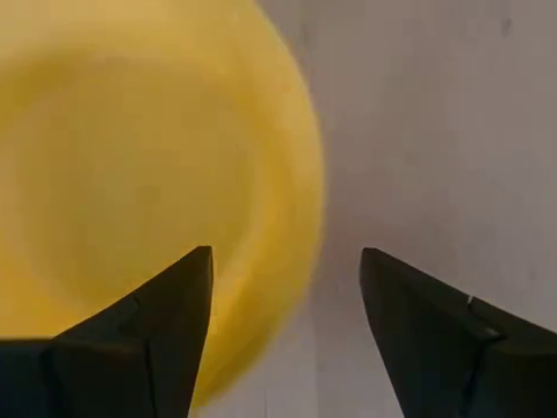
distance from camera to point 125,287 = 121 mm.
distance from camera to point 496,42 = 102 mm.
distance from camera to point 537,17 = 103 mm.
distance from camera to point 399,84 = 102 mm.
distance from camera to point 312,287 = 107 mm.
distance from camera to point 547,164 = 103 mm.
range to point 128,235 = 121 mm.
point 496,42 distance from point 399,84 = 27 mm.
